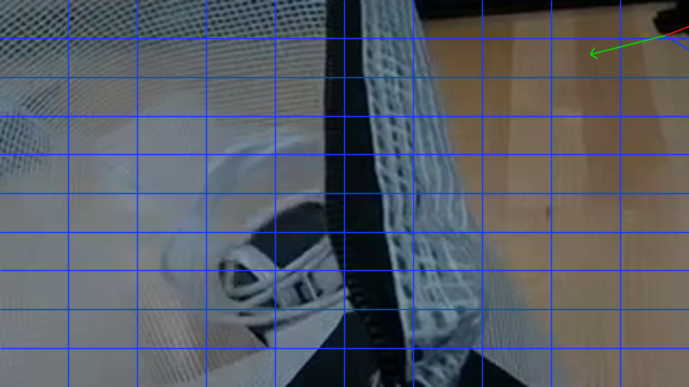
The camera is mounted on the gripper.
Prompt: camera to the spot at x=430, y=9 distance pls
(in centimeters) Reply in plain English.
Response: I'd estimate 60.4 centimeters.

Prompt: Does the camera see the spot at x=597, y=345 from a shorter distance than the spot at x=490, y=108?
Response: Yes

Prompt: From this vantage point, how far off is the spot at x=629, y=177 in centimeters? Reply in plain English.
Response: About 39.0 centimeters from the camera.

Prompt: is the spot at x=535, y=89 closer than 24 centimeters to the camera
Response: No

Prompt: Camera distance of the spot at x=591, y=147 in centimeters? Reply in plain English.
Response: 41.9 centimeters or so.

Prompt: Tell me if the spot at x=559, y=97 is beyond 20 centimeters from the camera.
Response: Yes

